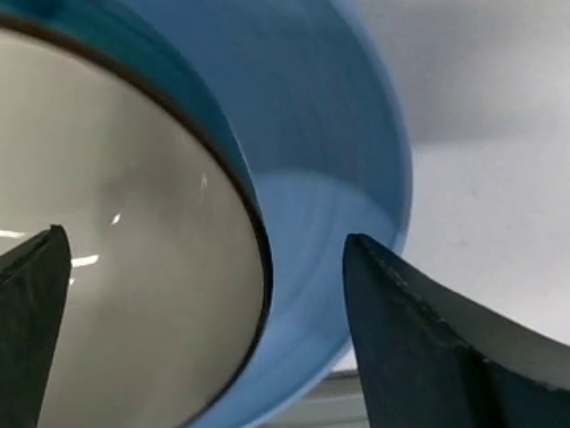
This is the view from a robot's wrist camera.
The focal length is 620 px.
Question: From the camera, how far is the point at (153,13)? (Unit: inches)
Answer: 5.7 in

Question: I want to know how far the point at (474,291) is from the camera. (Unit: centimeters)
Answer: 23.6 cm

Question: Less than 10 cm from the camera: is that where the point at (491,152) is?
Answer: no

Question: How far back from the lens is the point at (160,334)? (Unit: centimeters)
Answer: 14.6 cm

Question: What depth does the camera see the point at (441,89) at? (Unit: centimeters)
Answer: 18.0 cm

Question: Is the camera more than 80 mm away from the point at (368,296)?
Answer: yes

